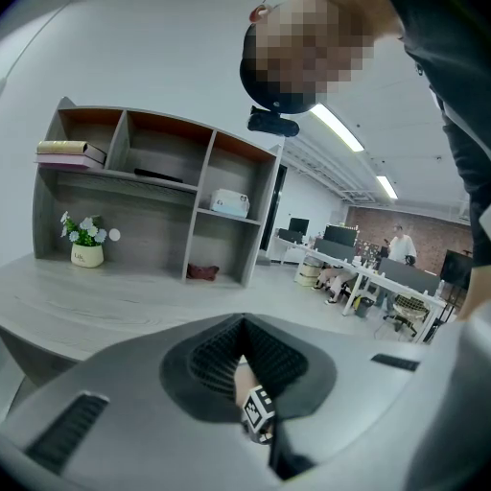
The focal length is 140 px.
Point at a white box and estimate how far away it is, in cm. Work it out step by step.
Position in the image: (226, 201)
Endpoints: (211, 198), (248, 206)
Span in pixels = sqrt((248 - 211)^2 + (206 - 198)^2) = 38 px
Physical span: about 13.8 cm
Depth = focal length * physical span / span in pixels = 140 * 13.8 / 38 = 50.8 cm
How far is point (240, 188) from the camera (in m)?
0.59
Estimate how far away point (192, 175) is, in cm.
50.5
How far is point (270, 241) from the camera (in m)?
3.71
